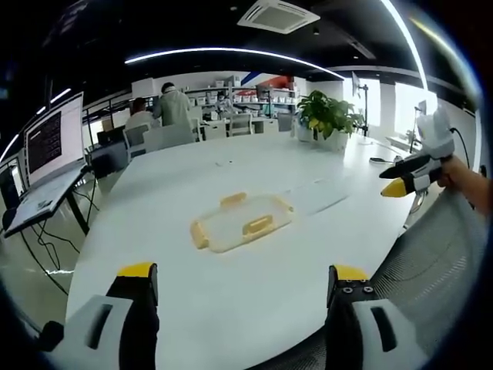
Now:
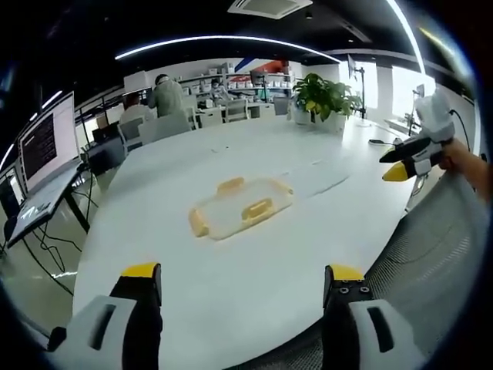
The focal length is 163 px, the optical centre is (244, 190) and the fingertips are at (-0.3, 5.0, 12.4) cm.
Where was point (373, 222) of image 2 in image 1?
[371, 239]
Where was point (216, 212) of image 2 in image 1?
[217, 226]
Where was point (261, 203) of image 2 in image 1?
[262, 220]
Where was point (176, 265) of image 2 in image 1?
[177, 274]
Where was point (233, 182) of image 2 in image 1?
[235, 197]
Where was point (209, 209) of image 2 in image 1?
[210, 222]
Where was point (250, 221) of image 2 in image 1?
[250, 236]
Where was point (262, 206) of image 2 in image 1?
[262, 223]
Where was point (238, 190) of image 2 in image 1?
[240, 205]
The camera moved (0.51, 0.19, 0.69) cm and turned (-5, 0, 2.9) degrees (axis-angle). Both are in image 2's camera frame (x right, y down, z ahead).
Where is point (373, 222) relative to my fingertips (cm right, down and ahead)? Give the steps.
Match in image 1: (371, 239)
Lens distortion: too large to triangulate
Depth ≈ 23.1 cm
Right of the camera ≈ 24.1 cm
Down from the camera ≈ 6.0 cm
From the fingertips = (right, down, depth) - fingertips = (24.1, 6.0, 23.1) - (-0.3, 5.0, 12.4) = (24.4, 1.0, 10.7) cm
Between the fingers? no
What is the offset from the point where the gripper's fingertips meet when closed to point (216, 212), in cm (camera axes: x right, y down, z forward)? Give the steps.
Match in image 1: (217, 226)
Lens distortion: small
Without the rotation = (217, 226) rotated by (5, 0, -2.9) degrees = (219, 213)
Shift in x = 219 - 216 = 3 px, too small to triangulate
Depth ≈ 30.5 cm
Right of the camera ≈ -5.4 cm
Down from the camera ≈ 4.2 cm
From the fingertips = (right, down, depth) - fingertips = (-5.4, 4.2, 30.5) - (-0.3, 5.0, 12.4) = (-5.1, -0.8, 18.1) cm
Between the fingers? no
